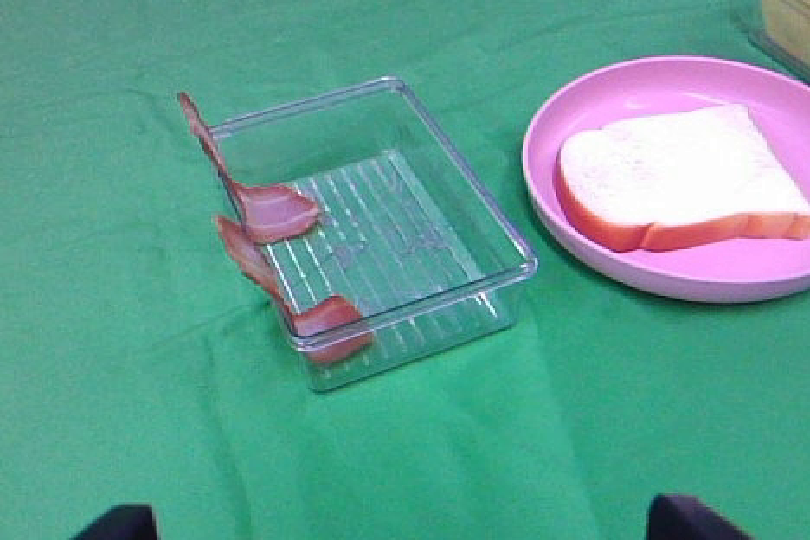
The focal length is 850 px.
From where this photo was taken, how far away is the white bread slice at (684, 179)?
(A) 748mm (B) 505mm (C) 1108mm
(B)
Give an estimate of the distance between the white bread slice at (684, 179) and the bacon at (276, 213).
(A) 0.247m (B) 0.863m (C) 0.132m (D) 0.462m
(A)
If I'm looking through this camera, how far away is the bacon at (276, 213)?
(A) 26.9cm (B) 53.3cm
(B)
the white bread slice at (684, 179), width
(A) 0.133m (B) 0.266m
(A)
